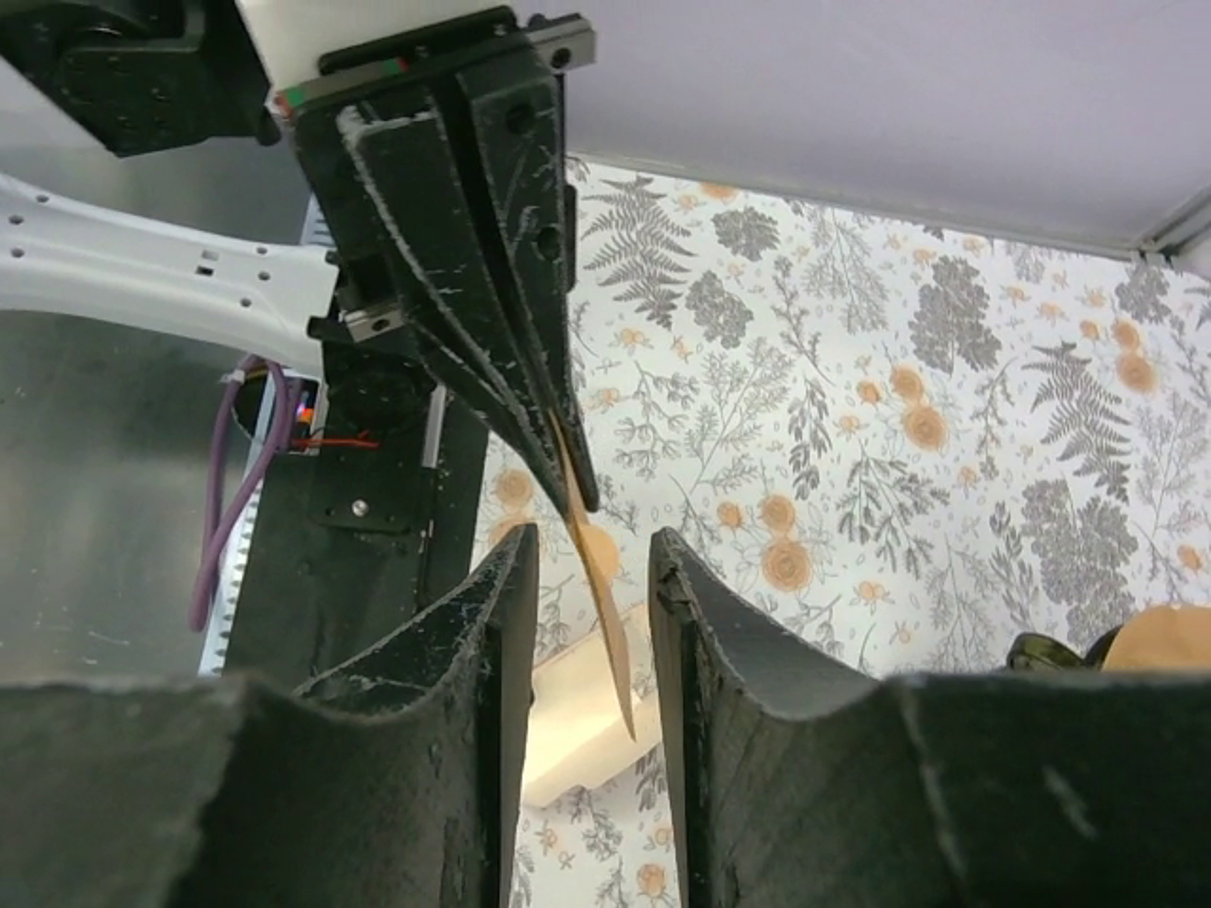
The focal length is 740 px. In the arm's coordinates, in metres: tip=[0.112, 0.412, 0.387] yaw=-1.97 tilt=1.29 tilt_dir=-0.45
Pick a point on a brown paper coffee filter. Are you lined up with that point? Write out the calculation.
Brown paper coffee filter: at (1166, 638)
Spot straight below the gripper: (493, 702)
Error right in the picture ≈ 0.288 m
Error up in the picture ≈ 0.009 m
Picture right, in the arm's axes = (cos(yaw), sin(yaw)) = (cos(-1.97), sin(-1.97)) = (-0.389, -0.921)
Picture up, in the arm's axes = (-sin(yaw), cos(yaw)) = (0.921, -0.389)
Move = error right × picture right + error up × picture up = 0.288 × (-0.389, -0.921) + 0.009 × (0.921, -0.389) = (-0.104, -0.269) m
Target = tip + move = (0.112, 0.412) + (-0.104, -0.269) = (0.008, 0.143) m
Length of the move = √((-0.104)² + (-0.269)²) = 0.288 m
Lined up (within 0.02 m)? 0.288 ≥ 0.02, so no
